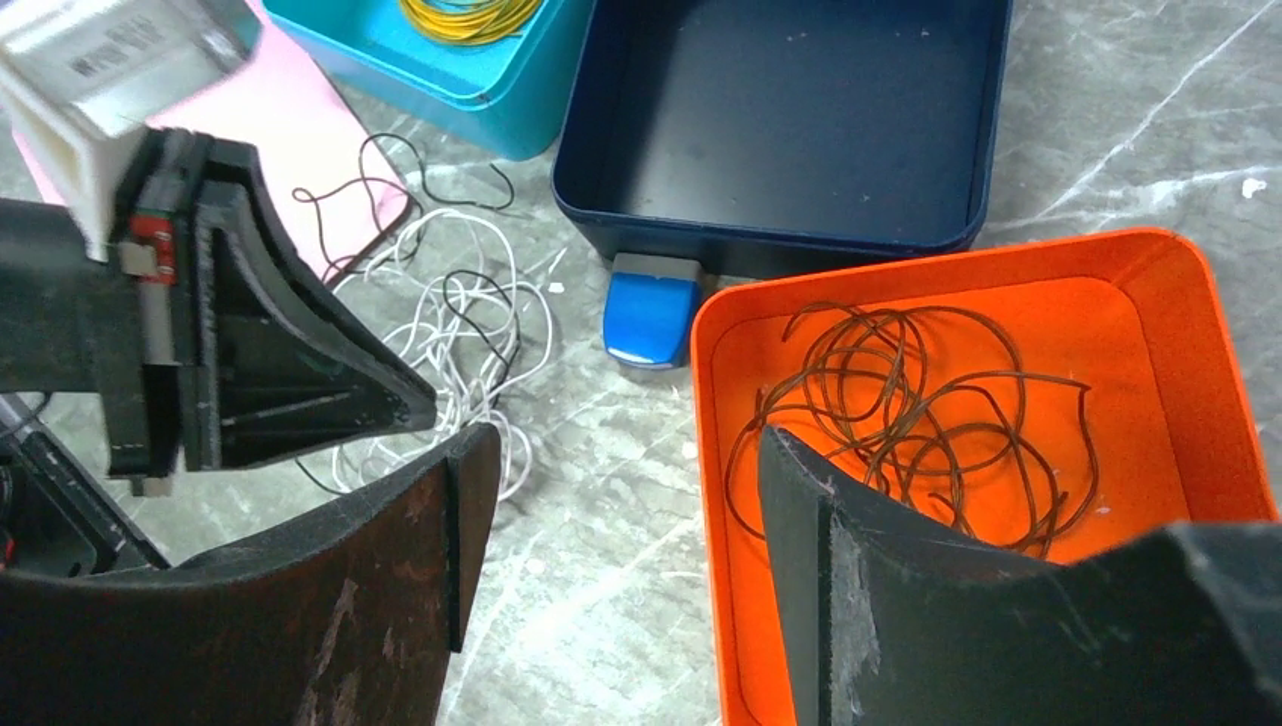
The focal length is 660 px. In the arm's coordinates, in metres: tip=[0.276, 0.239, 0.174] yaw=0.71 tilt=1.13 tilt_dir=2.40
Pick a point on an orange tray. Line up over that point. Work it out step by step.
Orange tray: pixel (1101, 301)
Where the gripper would land: (709, 477)
Gap right in the image: about 0.162 m
Gap up in the image: about 0.075 m
Image right, in the arm's axes = (cos(yaw), sin(yaw)) = (cos(0.71), sin(0.71)) = (0.758, 0.652)
Image up, in the arm's axes = (-sin(yaw), cos(yaw)) = (-0.652, 0.758)
Move = gap right * image right + gap up * image up = 0.162 * (0.758, 0.652) + 0.075 * (-0.652, 0.758) = (0.074, 0.162) m
Target = tip + move = (0.276, 0.239) + (0.074, 0.162) = (0.350, 0.401) m
Distance to move = sqrt(0.074^2 + 0.162^2) = 0.178 m
Lined up before the move (within 0.02 m)? 0.178 >= 0.02, so no
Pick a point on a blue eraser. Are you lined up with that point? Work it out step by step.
Blue eraser: pixel (656, 283)
Where the gripper would land: (709, 477)
Gap right in the image: about -0.029 m
Gap up in the image: about 0.094 m
Image right, in the arm's axes = (cos(yaw), sin(yaw)) = (cos(0.71), sin(0.71)) = (0.758, 0.652)
Image up, in the arm's axes = (-sin(yaw), cos(yaw)) = (-0.652, 0.758)
Move = gap right * image right + gap up * image up = -0.029 * (0.758, 0.652) + 0.094 * (-0.652, 0.758) = (-0.083, 0.052) m
Target = tip + move = (0.276, 0.239) + (-0.083, 0.052) = (0.193, 0.291) m
Distance to move = sqrt((-0.083)^2 + 0.052^2) = 0.098 m
Lined up (within 0.02 m)? 0.098 >= 0.02, so no
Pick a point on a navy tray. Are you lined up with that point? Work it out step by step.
Navy tray: pixel (780, 135)
Where the gripper would land: (709, 477)
Gap right in the image: about 0.031 m
Gap up in the image: about 0.175 m
Image right, in the arm's axes = (cos(yaw), sin(yaw)) = (cos(0.71), sin(0.71)) = (0.758, 0.652)
Image up, in the arm's axes = (-sin(yaw), cos(yaw)) = (-0.652, 0.758)
Move = gap right * image right + gap up * image up = 0.031 * (0.758, 0.652) + 0.175 * (-0.652, 0.758) = (-0.091, 0.153) m
Target = tip + move = (0.276, 0.239) + (-0.091, 0.153) = (0.185, 0.392) m
Distance to move = sqrt((-0.091)^2 + 0.153^2) = 0.178 m
Lined up (within 0.02 m)? 0.178 >= 0.02, so no
